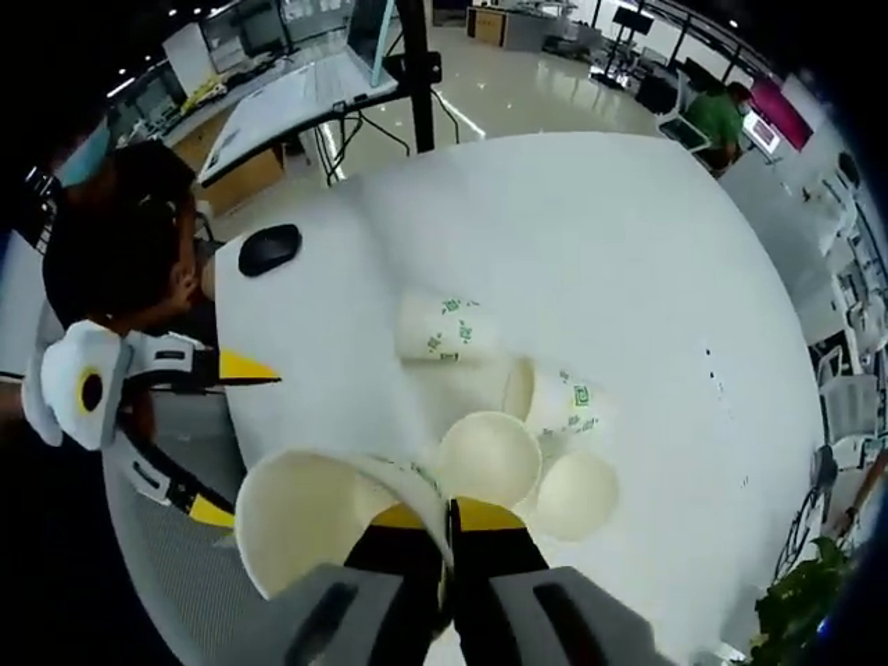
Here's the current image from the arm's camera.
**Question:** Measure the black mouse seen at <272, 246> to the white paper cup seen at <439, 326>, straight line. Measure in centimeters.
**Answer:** My estimate is 25.7 centimeters.

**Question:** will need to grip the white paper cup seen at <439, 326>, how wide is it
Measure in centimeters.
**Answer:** Maybe 5.3 centimeters.

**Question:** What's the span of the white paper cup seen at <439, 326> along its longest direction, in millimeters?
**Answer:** 81 millimeters or so.

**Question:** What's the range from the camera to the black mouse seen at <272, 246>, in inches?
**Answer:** Somewhere near 12.2 inches.

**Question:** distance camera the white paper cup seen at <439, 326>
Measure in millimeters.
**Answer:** Close to 236 millimeters.

